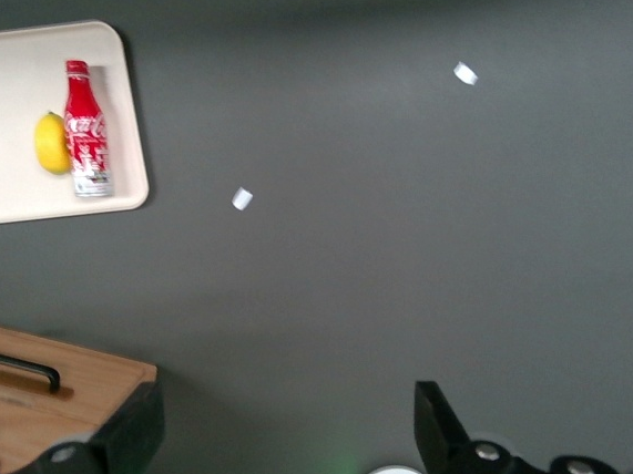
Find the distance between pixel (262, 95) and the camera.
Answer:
0.628 m.
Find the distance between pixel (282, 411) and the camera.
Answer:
0.705 m.
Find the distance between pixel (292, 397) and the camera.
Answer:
0.701 m.
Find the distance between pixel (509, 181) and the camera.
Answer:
0.650 m.
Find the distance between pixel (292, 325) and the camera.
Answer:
0.681 m.
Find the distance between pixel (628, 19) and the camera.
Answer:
0.616 m.
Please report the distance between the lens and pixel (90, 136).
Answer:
0.595 m.
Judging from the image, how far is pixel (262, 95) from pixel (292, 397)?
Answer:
0.480 m.
